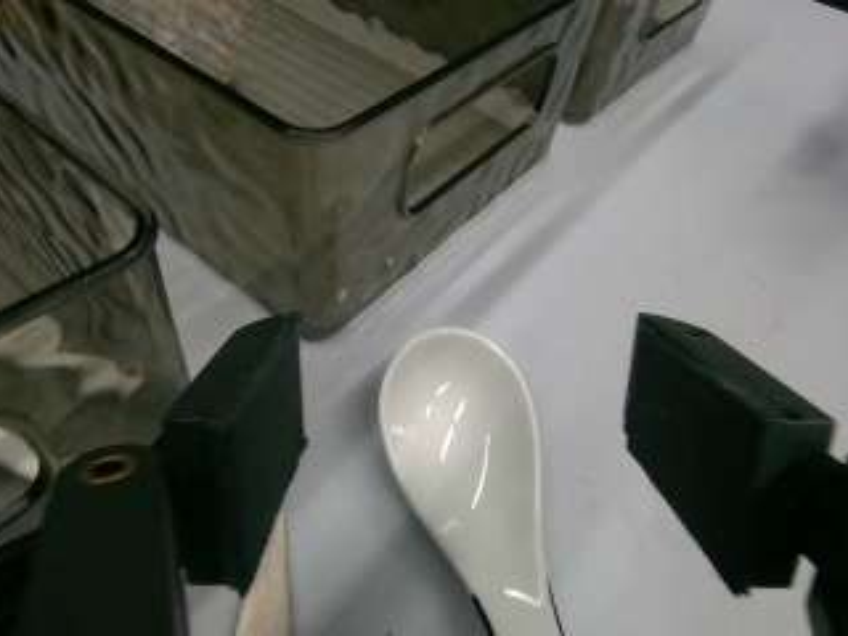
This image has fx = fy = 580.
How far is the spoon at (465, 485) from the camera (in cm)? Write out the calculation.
Physical size ~ 3.9 cm
Edge pixels: (403, 492), (540, 477)
Size in the image = sqrt((540 - 403)**2 + (492 - 477)**2) = 138 px
Depth = focal length * physical size / size in the image = 580 * 3.9 / 138 = 16.4 cm
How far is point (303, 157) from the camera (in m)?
0.126
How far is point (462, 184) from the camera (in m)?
0.195
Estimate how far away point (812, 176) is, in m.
0.274
